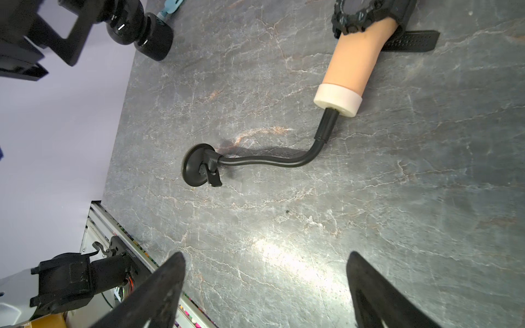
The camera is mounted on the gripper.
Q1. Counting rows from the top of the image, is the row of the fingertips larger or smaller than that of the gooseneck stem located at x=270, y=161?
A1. larger

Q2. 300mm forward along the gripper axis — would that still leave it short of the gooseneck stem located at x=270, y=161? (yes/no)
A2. no

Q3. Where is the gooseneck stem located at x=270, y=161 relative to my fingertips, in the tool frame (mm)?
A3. right: 7mm, down: 24mm and forward: 158mm

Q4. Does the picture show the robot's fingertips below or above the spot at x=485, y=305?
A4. above

